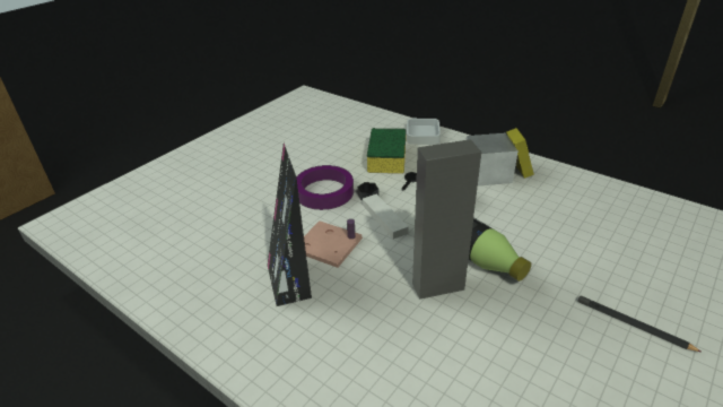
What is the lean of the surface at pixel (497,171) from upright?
0 degrees
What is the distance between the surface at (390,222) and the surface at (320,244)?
0.114 meters
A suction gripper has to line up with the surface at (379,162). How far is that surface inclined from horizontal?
89 degrees
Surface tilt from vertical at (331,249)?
90 degrees
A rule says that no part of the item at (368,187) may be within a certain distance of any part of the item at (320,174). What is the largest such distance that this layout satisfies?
0.007 meters
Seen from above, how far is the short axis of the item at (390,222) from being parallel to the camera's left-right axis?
26 degrees
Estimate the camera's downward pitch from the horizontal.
36 degrees
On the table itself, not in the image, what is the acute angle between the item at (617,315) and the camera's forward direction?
51 degrees
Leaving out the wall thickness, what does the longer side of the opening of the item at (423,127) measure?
0.071 meters
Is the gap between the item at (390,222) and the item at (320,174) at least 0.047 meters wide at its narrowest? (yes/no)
no
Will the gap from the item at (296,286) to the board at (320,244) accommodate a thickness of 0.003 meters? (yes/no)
yes
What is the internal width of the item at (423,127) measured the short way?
0.059 meters
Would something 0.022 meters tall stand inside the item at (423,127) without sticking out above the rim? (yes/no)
no
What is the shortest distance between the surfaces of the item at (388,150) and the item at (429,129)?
0.012 meters
